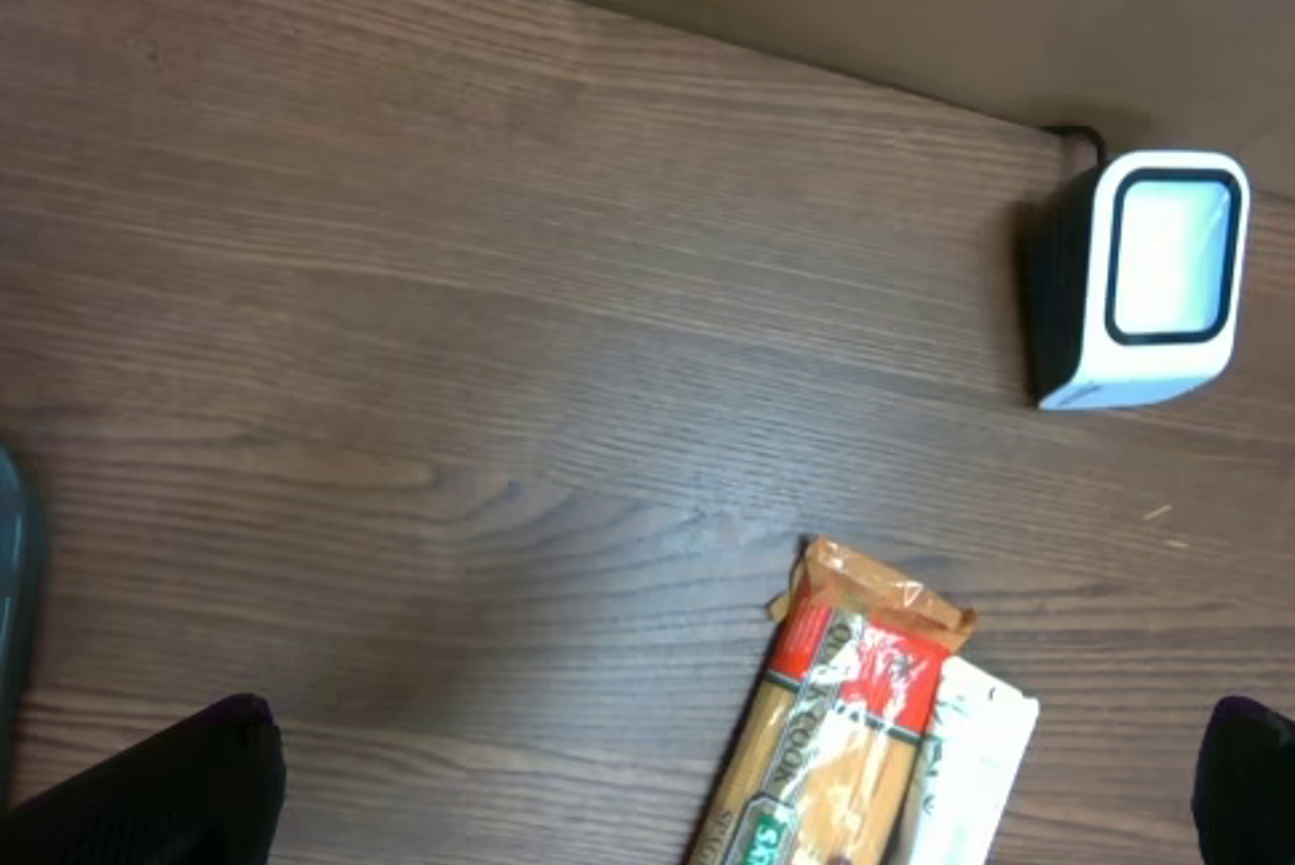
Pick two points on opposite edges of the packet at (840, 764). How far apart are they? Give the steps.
Physical size ≈ 8.1 cm
Edge pixels: (744, 726), (903, 790)
Size in the image = √((903 − 744)² + (790 − 726)²) = 171 px
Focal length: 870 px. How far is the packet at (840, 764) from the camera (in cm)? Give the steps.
Distance from the camera = focal length × physical size / size in the image = 870 × 8.1 / 171 = 41.2 cm
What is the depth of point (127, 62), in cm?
41.1
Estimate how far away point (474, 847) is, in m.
0.400
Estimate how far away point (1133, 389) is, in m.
0.457
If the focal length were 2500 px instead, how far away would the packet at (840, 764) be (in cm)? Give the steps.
Distance from the camera = focal length × physical size / size in the image = 2500 × 8.1 / 171 = 118.4 cm
